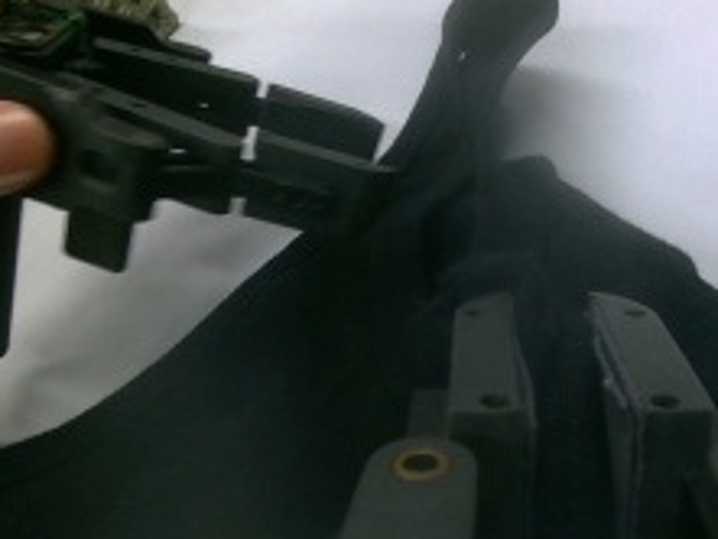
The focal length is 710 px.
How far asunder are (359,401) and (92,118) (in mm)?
100

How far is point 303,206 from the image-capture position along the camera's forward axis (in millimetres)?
205

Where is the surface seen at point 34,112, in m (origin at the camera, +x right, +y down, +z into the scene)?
(-0.076, -0.037, 0.188)

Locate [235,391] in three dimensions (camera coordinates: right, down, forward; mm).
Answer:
(-37, 38, 225)

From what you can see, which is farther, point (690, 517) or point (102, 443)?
point (102, 443)

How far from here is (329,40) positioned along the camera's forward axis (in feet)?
1.078

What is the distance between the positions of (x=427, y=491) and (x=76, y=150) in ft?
0.494

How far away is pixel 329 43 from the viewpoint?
1.069ft

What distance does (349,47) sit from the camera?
317mm

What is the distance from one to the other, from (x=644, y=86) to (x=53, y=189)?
176mm

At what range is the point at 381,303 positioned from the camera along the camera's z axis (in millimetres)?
203

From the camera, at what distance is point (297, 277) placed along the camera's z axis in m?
0.222

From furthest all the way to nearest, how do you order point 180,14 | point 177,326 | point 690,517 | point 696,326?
point 180,14, point 177,326, point 696,326, point 690,517

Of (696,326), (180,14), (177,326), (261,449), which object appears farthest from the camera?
(180,14)

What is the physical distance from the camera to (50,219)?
0.329 meters

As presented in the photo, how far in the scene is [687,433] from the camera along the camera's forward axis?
7.4 centimetres

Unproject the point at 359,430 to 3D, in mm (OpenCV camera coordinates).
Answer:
(1, 45, 200)

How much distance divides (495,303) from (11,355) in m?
0.208

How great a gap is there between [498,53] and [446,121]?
0.027 meters

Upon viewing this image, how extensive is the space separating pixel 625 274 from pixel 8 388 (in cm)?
21.4

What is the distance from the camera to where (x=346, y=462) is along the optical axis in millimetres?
196

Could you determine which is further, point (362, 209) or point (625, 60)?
point (625, 60)

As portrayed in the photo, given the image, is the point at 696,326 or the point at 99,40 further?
the point at 99,40
